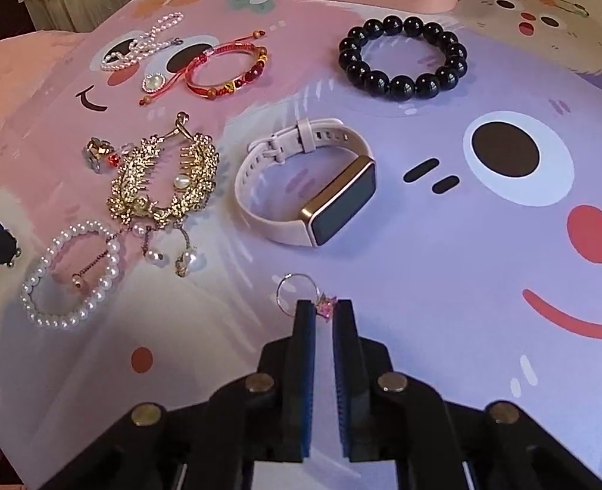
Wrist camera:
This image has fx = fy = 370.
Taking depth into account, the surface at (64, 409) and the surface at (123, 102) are 22 cm apart.
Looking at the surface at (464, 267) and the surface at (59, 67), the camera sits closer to the surface at (464, 267).
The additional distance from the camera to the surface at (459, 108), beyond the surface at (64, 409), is 4 cm.
